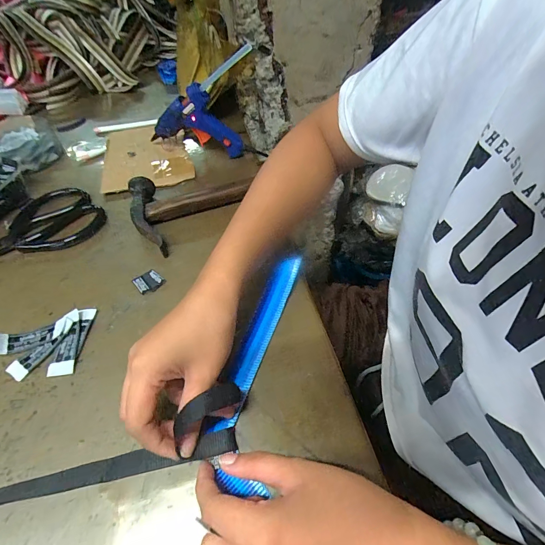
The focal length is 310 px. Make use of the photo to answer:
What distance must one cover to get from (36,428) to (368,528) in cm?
25.4

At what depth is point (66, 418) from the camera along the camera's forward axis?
0.838ft

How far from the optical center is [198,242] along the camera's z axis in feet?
1.223

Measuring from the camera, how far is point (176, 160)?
469mm

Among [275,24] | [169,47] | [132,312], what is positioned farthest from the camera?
[169,47]

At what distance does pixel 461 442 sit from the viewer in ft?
0.816

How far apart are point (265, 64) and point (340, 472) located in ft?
1.724

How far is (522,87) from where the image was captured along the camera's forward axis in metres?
0.179

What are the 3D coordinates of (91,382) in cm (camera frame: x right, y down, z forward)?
(-15.7, 9.6, 27.3)

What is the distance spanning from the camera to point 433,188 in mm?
265

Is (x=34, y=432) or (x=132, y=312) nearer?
(x=34, y=432)

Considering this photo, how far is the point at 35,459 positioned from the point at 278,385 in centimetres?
19.3

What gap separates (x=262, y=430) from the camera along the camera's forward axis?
246 mm

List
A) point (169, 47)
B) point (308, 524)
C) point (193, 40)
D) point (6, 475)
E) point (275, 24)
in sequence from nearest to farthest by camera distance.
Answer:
point (308, 524)
point (6, 475)
point (275, 24)
point (193, 40)
point (169, 47)

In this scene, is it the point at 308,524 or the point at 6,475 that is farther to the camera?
the point at 6,475

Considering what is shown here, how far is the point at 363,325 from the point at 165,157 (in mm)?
388

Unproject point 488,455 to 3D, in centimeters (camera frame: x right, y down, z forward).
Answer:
(14.9, 12.6, 21.7)

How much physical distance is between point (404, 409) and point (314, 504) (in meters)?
0.197

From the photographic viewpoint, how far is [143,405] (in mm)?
207

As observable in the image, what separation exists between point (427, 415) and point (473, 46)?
0.989ft

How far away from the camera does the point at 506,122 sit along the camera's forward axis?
187 millimetres

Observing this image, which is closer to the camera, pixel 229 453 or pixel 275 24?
pixel 229 453

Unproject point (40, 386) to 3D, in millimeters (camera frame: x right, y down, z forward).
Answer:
(-200, 98, 272)
